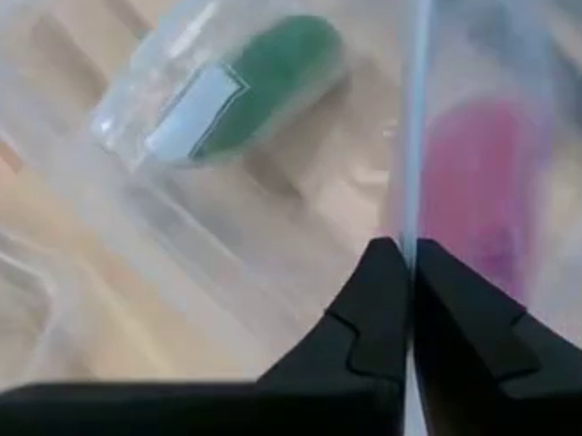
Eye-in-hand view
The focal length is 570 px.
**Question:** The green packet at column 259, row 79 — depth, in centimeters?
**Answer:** 35.6 cm, roughly.

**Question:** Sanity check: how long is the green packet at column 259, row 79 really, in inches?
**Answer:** About 5.6 in, I think.

